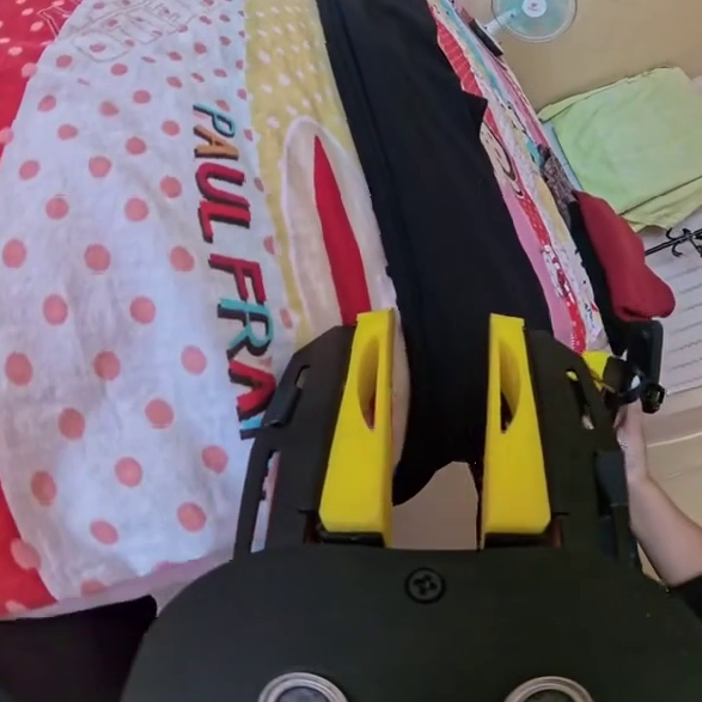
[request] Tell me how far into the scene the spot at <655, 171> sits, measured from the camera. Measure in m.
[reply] Roughly 1.178 m.
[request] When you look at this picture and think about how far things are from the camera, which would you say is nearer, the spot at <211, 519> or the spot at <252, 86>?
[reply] The spot at <211, 519>.
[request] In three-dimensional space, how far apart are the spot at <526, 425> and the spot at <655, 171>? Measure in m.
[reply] Roughly 2.195 m.
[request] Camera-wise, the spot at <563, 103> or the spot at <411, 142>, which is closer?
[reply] The spot at <411, 142>.
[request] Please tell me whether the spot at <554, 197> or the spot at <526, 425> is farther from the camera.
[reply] The spot at <554, 197>.
